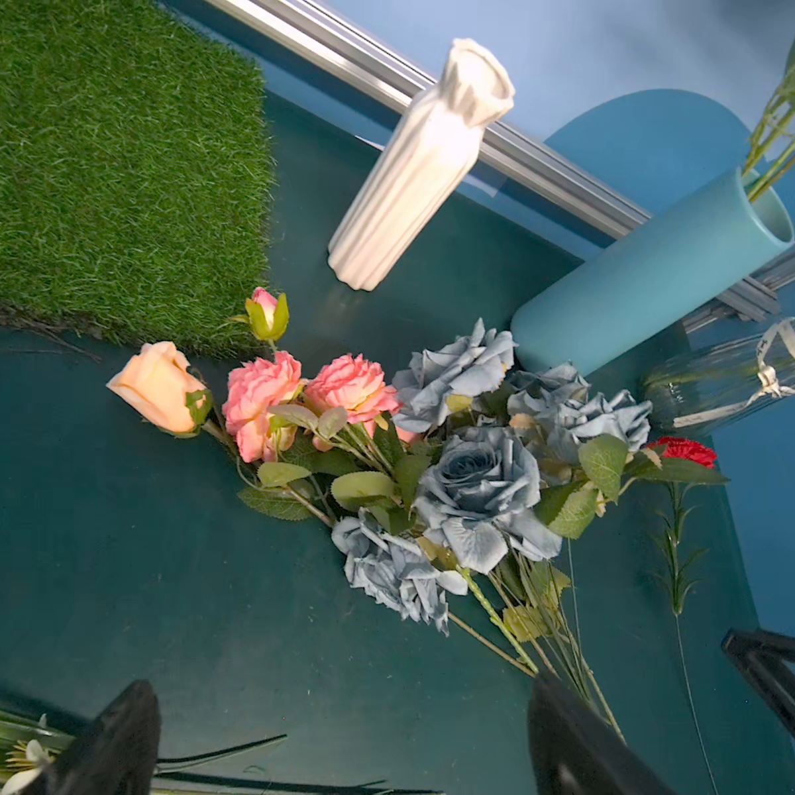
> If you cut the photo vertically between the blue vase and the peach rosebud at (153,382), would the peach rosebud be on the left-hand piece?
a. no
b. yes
b.
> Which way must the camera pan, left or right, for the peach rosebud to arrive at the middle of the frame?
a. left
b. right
a.
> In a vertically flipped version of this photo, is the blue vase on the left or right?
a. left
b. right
b.
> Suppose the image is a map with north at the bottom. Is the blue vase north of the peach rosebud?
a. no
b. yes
a.
